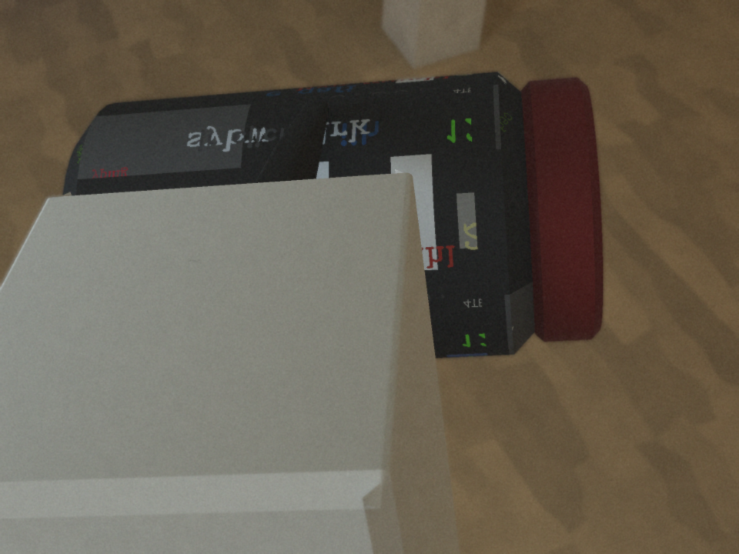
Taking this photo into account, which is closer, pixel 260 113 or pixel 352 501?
pixel 352 501

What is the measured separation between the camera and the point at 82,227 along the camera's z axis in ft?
0.514

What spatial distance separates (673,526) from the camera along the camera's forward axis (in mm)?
1526

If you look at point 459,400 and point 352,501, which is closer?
point 352,501

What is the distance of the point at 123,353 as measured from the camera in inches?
5.25

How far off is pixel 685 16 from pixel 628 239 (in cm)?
63.4

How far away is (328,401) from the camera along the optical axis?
12.2 cm

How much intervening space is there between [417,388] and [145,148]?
0.392 feet

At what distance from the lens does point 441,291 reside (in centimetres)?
23.4

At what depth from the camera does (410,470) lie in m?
0.133

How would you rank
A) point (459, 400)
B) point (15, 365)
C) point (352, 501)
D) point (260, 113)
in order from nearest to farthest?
point (352, 501) < point (15, 365) < point (260, 113) < point (459, 400)

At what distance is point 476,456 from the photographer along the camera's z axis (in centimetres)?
158.2

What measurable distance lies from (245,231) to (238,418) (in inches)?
1.42

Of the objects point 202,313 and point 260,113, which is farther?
point 260,113

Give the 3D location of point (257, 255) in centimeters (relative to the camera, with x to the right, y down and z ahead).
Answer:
(-1.5, -0.3, 14.6)

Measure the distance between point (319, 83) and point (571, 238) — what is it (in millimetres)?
1869

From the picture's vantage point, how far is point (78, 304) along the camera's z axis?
0.142 metres

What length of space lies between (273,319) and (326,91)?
0.126m

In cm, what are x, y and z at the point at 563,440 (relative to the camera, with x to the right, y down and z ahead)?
(28.3, 23.9, 160.4)

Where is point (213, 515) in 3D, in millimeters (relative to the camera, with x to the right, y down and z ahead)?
(-16, 25, 116)

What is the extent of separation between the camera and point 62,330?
13.8cm

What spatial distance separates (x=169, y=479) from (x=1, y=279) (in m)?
1.722

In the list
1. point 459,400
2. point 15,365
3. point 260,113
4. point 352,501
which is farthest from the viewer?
point 459,400
